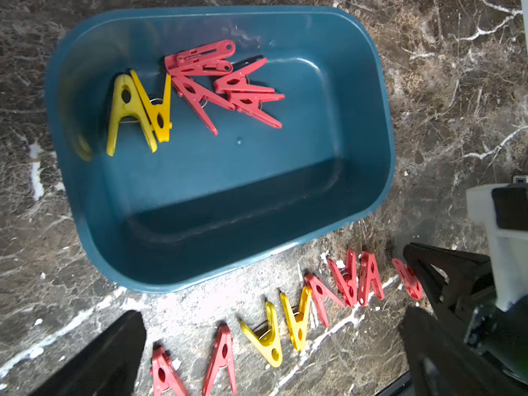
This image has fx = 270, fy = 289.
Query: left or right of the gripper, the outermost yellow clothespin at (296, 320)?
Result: right
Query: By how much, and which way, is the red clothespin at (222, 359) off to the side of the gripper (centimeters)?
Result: left: 4.2 cm
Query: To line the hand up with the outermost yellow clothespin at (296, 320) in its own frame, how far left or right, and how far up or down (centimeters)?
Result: right: 2.6 cm and down: 16.0 cm
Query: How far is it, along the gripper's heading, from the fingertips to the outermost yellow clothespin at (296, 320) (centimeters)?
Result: 11.3 cm
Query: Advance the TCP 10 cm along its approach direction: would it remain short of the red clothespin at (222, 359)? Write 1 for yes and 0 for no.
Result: 0
